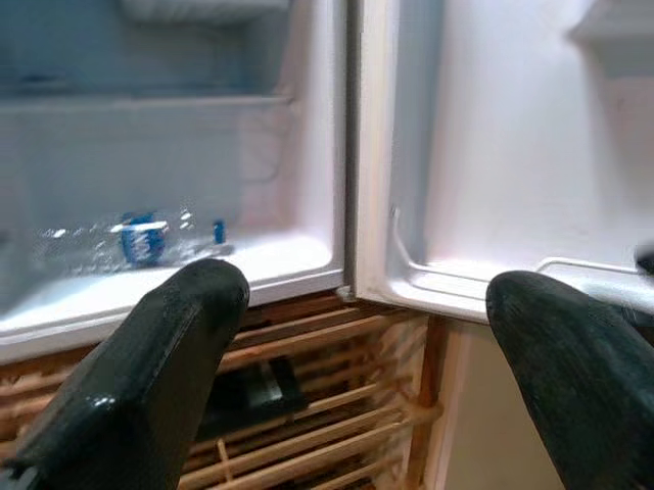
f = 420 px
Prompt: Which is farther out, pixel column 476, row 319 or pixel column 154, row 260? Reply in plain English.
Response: It would be pixel column 154, row 260.

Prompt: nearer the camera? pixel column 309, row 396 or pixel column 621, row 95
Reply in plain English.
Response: Pretty sure it's pixel column 621, row 95.

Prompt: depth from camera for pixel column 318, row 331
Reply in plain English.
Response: It's 0.485 m away.

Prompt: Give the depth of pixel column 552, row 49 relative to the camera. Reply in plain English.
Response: Around 0.319 m.

